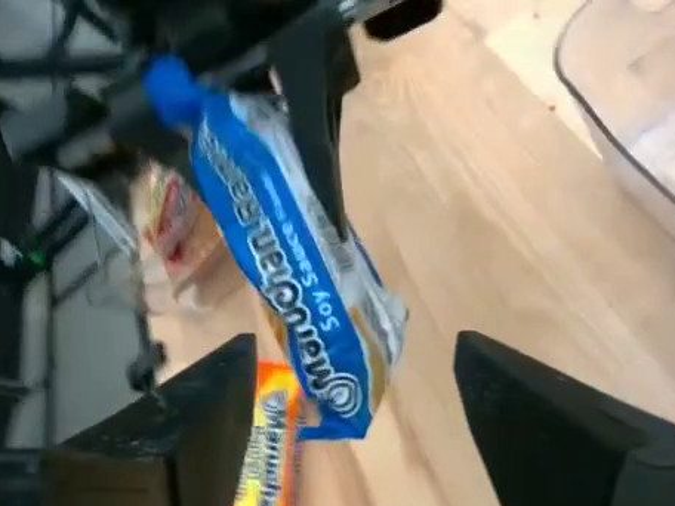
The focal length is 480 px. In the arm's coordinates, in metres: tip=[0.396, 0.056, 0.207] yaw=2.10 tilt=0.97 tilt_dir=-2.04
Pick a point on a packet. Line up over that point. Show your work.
Packet: pixel (293, 298)
Spot straight below the gripper: (566, 419)
Error right in the image ≈ -0.036 m
Error up in the image ≈ 0.026 m
Image right, in the arm's axes = (cos(yaw), sin(yaw)) = (cos(2.10), sin(2.10)) = (-0.505, 0.863)
Image up, in the arm's axes = (-sin(yaw), cos(yaw)) = (-0.863, -0.505)
Move = error right × image right + error up × image up = -0.036 × (-0.505, 0.863) + 0.026 × (-0.863, -0.505) = (-0.004, -0.044) m
Target = tip + move = (0.396, 0.056) + (-0.004, -0.044) = (0.392, 0.012) m
Length of the move = √((-0.004)² + (-0.044)²) = 0.044 m
Lined up before the move (within 0.02 m)? 0.044 ≥ 0.02, so no
